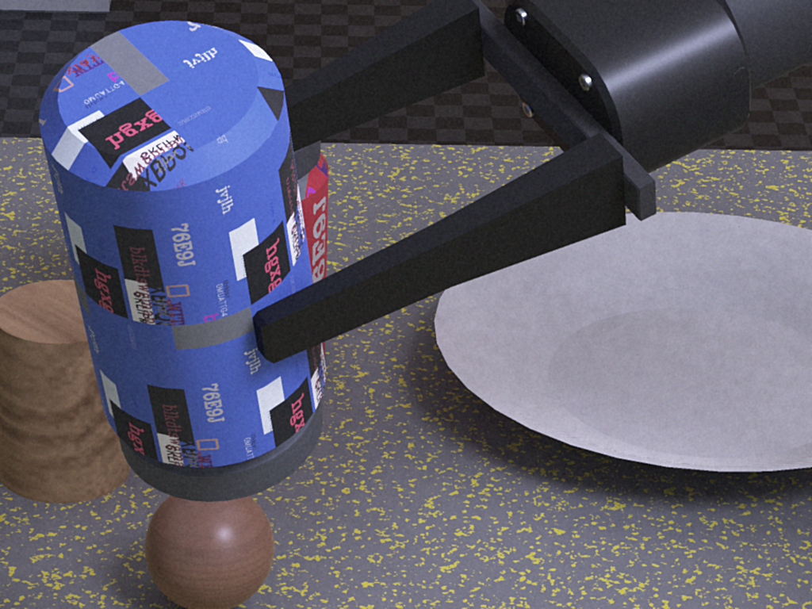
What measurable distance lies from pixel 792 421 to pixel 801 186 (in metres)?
0.209

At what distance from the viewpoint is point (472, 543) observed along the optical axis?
3.674 feet

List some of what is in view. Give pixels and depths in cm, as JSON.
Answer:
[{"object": "cylinder", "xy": [52, 400], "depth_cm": 111.6}]

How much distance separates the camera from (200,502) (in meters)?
1.058

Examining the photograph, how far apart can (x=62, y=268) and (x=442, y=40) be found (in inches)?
15.16

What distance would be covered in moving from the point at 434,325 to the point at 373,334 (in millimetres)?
50

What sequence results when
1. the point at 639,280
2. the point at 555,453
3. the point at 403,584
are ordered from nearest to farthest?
the point at 403,584
the point at 555,453
the point at 639,280

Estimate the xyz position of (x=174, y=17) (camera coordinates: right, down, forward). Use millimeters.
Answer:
(-247, -306, 3455)

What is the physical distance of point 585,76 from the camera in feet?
2.975

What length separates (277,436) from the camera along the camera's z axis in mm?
909

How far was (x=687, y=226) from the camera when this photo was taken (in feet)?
4.241

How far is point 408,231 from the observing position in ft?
4.364

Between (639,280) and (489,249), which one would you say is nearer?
(489,249)

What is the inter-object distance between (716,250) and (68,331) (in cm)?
29.6

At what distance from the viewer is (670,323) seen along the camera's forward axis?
4.127 ft

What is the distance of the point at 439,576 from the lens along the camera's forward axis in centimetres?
110.1

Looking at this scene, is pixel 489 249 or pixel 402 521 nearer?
pixel 489 249

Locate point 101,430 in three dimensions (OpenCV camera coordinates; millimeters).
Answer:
(-106, 44, 1128)
